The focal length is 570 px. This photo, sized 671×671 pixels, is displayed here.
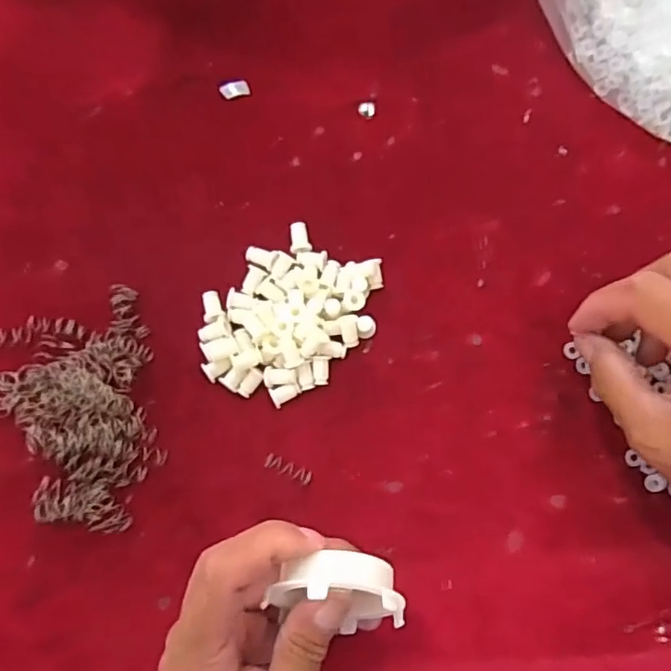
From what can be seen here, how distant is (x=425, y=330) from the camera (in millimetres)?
316

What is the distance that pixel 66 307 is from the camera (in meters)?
0.32

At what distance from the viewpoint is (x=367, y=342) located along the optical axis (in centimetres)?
31.5

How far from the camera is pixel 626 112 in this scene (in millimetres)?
333

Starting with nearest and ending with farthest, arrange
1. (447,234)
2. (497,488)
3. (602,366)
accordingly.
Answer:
1. (602,366)
2. (497,488)
3. (447,234)

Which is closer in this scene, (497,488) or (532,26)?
(497,488)

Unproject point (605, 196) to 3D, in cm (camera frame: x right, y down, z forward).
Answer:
(15.7, -8.0, 32.5)

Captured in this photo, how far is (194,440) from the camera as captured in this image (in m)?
0.30

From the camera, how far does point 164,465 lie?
30.3 cm

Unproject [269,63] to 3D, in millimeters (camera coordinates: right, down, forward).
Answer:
(-37, -158, 350)

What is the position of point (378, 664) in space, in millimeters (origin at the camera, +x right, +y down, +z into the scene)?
(22, 165, 276)

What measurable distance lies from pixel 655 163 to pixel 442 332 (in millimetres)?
162

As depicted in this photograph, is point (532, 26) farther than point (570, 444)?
Yes

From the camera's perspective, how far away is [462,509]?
295mm

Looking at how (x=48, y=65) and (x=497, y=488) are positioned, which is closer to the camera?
(x=497, y=488)

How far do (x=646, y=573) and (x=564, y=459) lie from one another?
73 millimetres

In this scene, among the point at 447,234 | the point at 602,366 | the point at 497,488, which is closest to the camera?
the point at 602,366

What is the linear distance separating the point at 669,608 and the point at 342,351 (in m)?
0.22

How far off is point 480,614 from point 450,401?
111 millimetres

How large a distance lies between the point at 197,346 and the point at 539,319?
0.616 feet

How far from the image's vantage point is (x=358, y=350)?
31.4 cm

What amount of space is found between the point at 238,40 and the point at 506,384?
253 millimetres

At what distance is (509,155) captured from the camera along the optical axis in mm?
332
